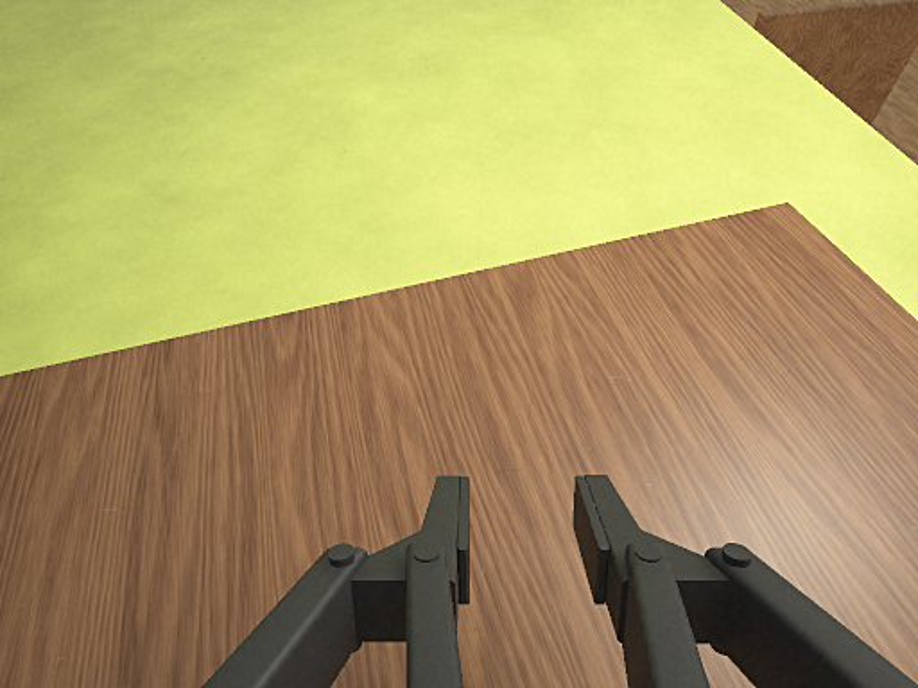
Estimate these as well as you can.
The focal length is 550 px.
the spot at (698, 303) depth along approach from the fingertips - 12.7 centimetres
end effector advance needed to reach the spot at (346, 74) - 31.9 centimetres
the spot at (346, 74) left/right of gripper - Left
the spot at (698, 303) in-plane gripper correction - 8.7 centimetres to the right and 1.7 centimetres up
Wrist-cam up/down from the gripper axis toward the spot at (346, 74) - Up
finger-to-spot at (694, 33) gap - 42.9 centimetres
